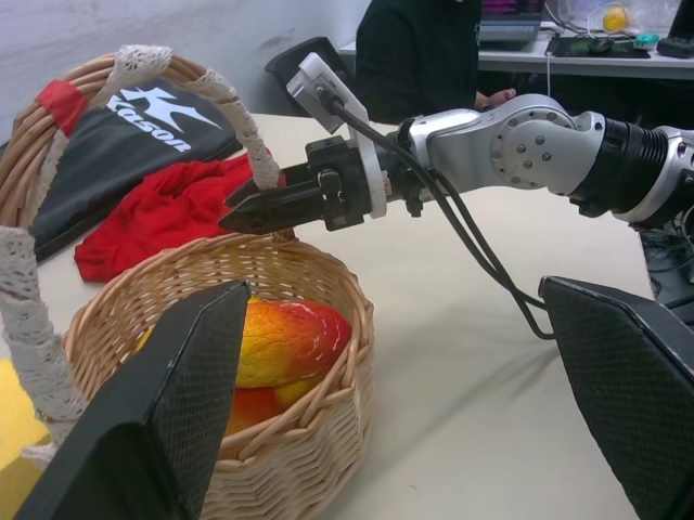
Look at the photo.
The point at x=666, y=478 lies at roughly 63 mm from the camera.
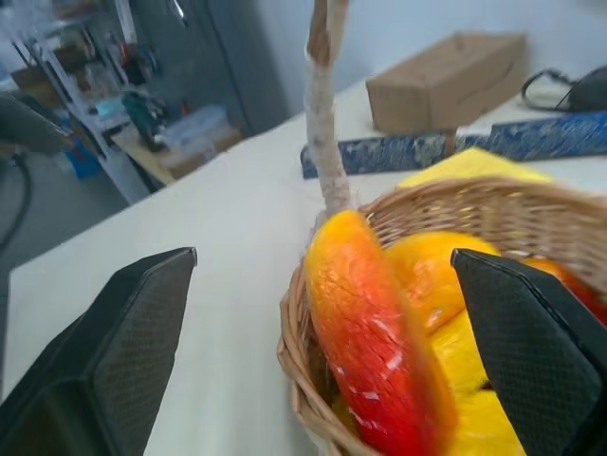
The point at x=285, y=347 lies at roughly 179 mm from the camera.
